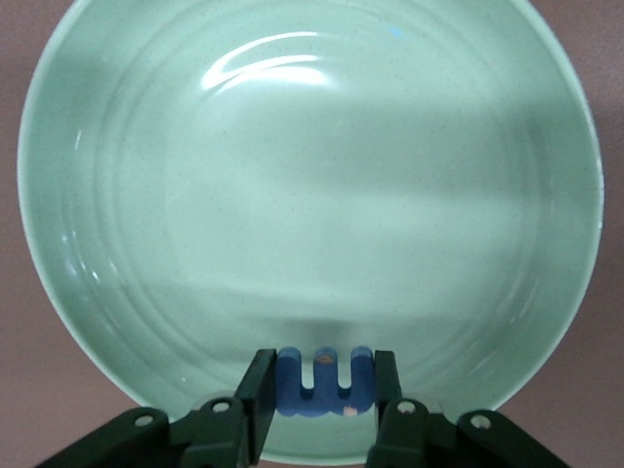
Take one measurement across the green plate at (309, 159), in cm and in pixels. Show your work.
Actual size ≈ 19.4 cm
Edge pixels: (20, 192), (601, 192)
Size in pixels = 601 − 20 = 581 px
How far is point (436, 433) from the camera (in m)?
0.112
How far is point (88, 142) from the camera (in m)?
0.152
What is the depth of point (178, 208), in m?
0.166
